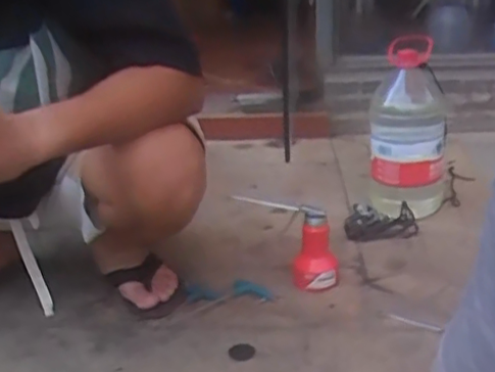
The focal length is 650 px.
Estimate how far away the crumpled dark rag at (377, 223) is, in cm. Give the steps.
Edges: (344, 223), (416, 220)
True span ≈ 14.4 cm
Span in the image = sqrt((416 - 344)^2 + (223 - 220)^2) = 72 px
Distance from the camera = focal length * true span / span in the image = 650 * 14.4 / 72 = 130.0 cm
